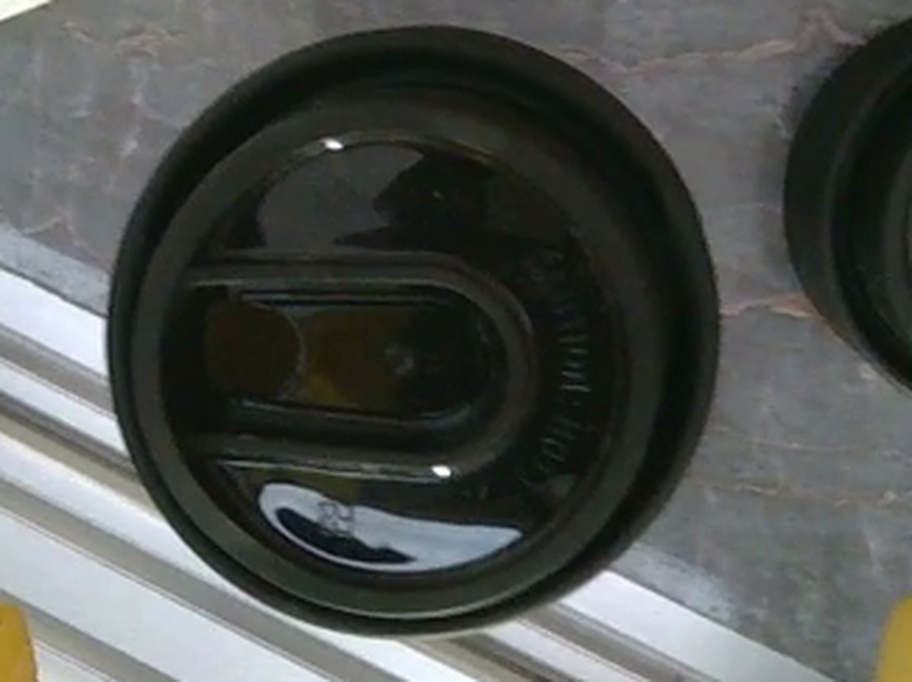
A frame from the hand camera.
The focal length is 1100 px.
Operator: Suppose a tracker confused the two and placed the aluminium rail at (102, 557) at the takeout coffee at (412, 328)'s location. In the image, is its error toward the right or left?
Robot: right
Operator: If one sentence says the aluminium rail at (102, 557) is not left of centre and another says the aluminium rail at (102, 557) is not right of centre, which sentence is correct, the second or the first?
Robot: the second
Operator: Would the aluminium rail at (102, 557) need a longer hook than the takeout coffee at (412, 328) to pull it in to the camera?
Robot: yes
